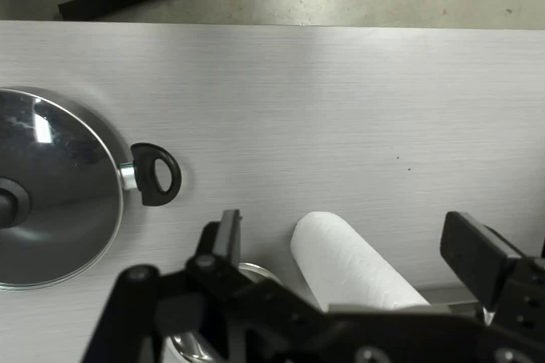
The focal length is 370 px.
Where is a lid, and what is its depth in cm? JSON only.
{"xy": [35, 188], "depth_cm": 41.4}
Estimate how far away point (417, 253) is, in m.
0.67
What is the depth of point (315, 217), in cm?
59.8
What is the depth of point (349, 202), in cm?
62.4
